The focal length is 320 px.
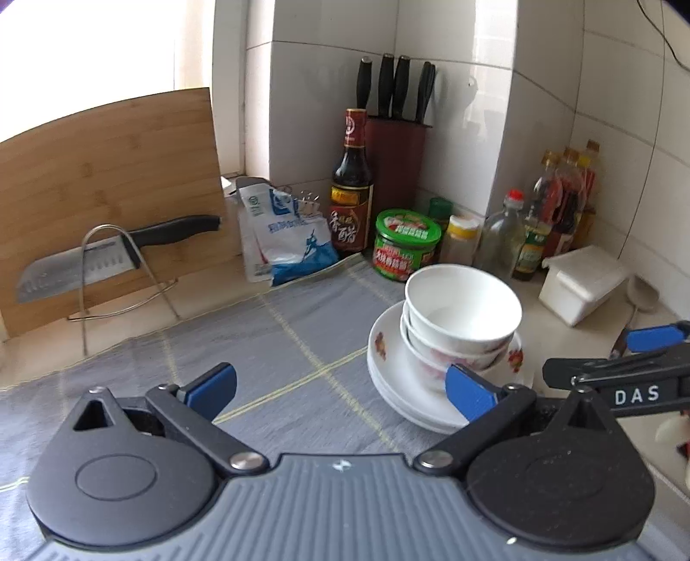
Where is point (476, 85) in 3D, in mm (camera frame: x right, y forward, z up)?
(204, 402, 330)

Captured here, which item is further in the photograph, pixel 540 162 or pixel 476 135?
pixel 540 162

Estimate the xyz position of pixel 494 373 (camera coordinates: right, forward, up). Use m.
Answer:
(0.156, 0.308, -0.088)

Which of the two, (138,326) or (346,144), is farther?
(346,144)

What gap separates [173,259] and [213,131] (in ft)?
0.577

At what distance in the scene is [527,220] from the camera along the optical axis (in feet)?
1.589

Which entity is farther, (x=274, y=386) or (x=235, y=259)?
(x=235, y=259)

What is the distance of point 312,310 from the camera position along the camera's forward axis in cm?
41.0

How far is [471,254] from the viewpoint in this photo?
1.558 feet

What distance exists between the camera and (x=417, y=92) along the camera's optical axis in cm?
48.6

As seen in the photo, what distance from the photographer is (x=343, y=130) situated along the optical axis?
523mm

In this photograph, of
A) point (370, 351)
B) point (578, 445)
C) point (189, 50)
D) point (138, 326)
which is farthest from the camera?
point (189, 50)

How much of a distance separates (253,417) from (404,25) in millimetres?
685

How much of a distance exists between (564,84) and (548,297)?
19.88 inches

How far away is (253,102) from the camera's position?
1.492 ft

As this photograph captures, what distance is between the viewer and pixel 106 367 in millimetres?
284

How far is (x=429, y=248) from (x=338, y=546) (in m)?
0.453

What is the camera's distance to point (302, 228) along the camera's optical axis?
0.464 metres

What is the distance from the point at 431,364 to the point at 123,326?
0.382 metres

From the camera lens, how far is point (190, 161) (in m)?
0.346

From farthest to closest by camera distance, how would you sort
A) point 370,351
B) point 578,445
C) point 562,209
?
point 562,209 → point 370,351 → point 578,445

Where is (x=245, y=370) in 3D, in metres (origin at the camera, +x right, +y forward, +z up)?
(-0.111, 0.320, -0.084)

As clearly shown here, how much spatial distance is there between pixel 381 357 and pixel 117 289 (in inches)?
12.68
